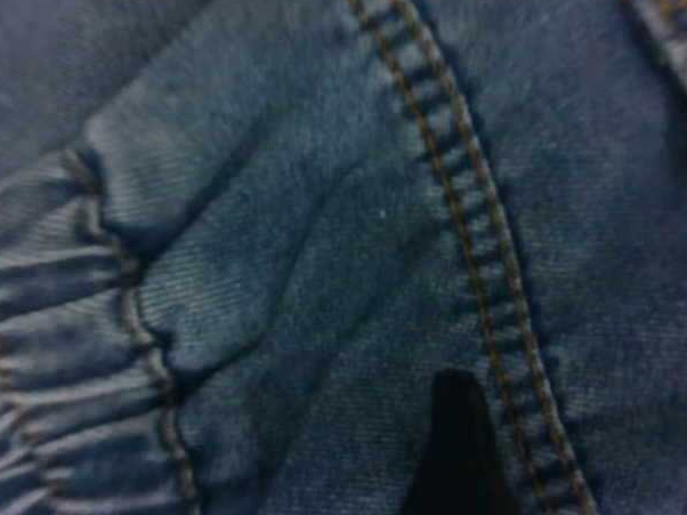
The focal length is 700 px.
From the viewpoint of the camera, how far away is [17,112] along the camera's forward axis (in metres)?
0.164

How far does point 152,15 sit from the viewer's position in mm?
159

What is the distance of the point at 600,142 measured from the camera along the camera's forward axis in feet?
0.463

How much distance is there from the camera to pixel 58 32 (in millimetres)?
160

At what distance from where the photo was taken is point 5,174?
0.547 ft

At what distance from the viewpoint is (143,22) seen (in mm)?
160

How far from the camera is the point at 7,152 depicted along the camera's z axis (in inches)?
6.54

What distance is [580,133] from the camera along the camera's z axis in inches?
5.58
